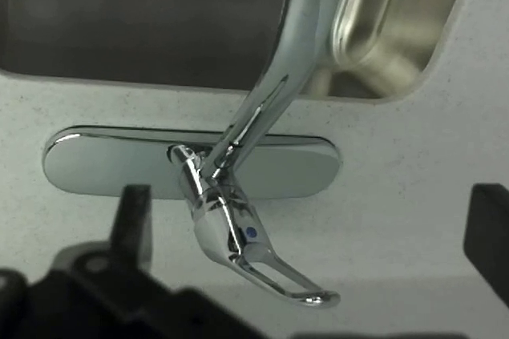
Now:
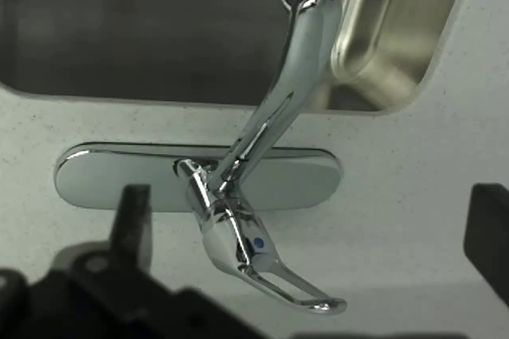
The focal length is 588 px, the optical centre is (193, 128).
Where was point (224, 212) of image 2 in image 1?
[217, 200]
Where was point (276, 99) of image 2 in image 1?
[271, 83]
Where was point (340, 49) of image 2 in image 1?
[342, 34]
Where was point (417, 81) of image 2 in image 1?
[421, 68]
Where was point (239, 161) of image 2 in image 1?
[232, 147]
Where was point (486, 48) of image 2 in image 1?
[493, 35]
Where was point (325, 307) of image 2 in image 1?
[318, 300]
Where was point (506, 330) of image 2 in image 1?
[506, 326]
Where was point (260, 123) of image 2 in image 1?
[253, 108]
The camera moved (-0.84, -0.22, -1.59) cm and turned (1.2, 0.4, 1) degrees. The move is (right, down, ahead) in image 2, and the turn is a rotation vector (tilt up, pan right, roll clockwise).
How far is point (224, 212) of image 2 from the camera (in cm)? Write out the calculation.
Match in image 1: (217, 200)
Lens distortion: small
With the camera's turn undone = (217, 200) rotated by (-1.2, -0.4, -1) degrees = (214, 212)
Shift in x = 214 − 224 = -10 px
Pixels from centre = 214 − 193 = 21 px
Depth = (focal length × move right − pixels from centre × move ahead) ÷ shift = (588 × (-0.84) − 21 × (-1.59)) ÷ (-10) = (-493.92 − (-33.39)) ÷ (-10) = -460.53 ÷ (-10) = 46.1 cm
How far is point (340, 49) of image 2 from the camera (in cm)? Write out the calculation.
Match in image 1: (342, 34)
Lens distortion: small
With the camera's turn undone = (342, 34) rotated by (-1.2, -0.4, -1) degrees = (336, 44)
Shift in y = 44 − 49 = -5 px, too small to triangulate
Estimated depth ≈ 62.4 cm
